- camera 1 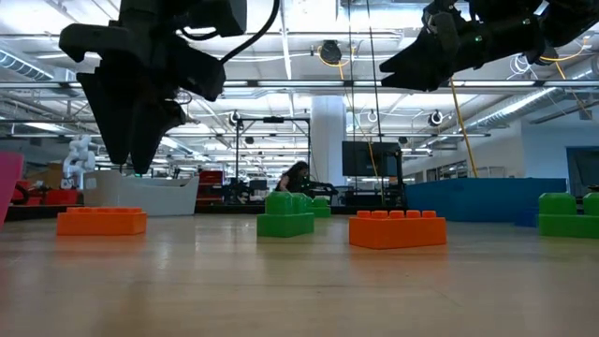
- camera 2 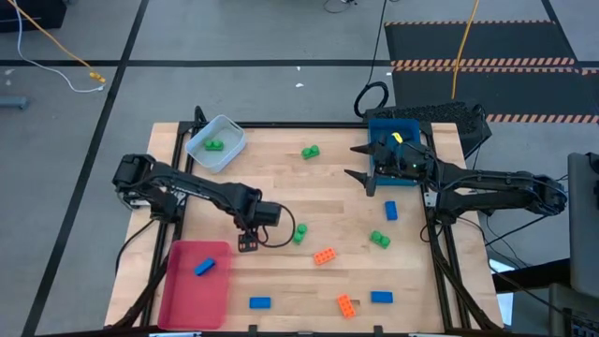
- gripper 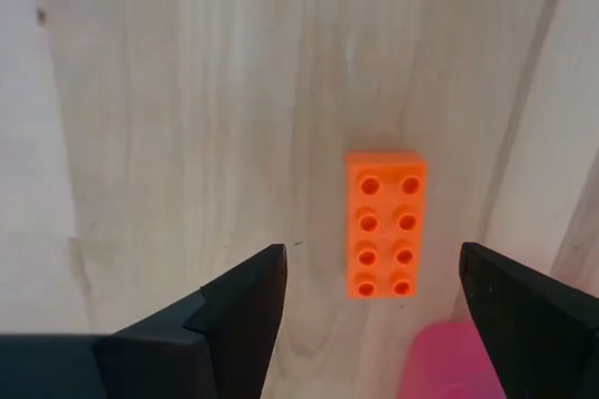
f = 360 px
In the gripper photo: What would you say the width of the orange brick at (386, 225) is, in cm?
Approx. 3.1 centimeters
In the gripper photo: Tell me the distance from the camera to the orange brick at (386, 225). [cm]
Approx. 14.8 centimeters
